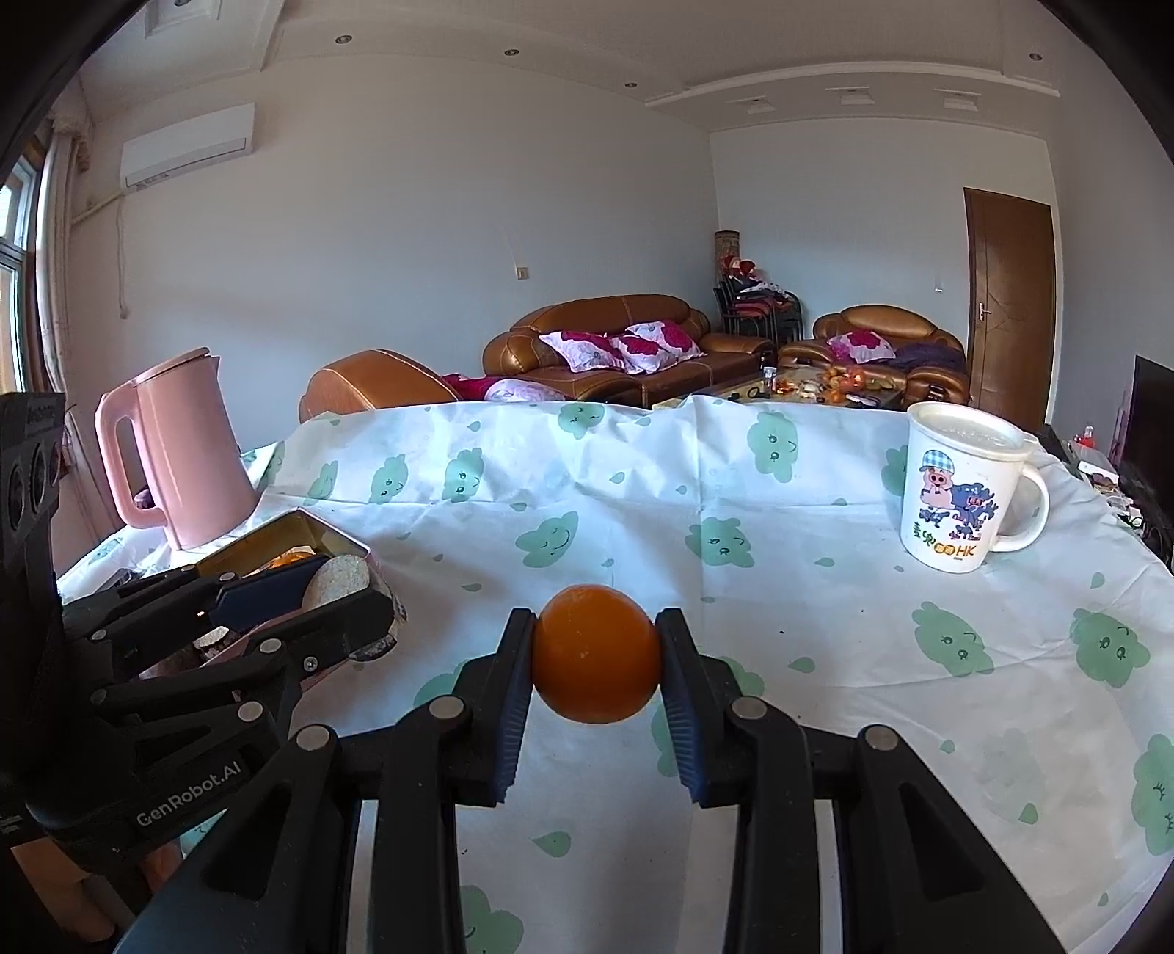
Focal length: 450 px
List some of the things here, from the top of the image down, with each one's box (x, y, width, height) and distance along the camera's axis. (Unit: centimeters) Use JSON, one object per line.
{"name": "brown leather sofa", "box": [483, 294, 292, 114], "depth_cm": 251.3}
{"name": "brown leather sofa", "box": [779, 305, 191, 103], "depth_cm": 278.2}
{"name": "pink and white pillow", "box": [626, 321, 78, 40], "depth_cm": 298.8}
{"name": "pink and white pillow", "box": [827, 329, 69, 35], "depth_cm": 275.2}
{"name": "pink and white pillow", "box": [539, 331, 86, 42], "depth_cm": 245.9}
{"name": "pink and white pillow", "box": [609, 334, 71, 40], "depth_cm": 268.3}
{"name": "brown leather sofa", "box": [299, 349, 161, 73], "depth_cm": 128.8}
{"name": "pink and white pillow", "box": [486, 378, 81, 25], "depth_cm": 150.2}
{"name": "white cartoon mug", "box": [900, 402, 150, 171], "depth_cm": 20.0}

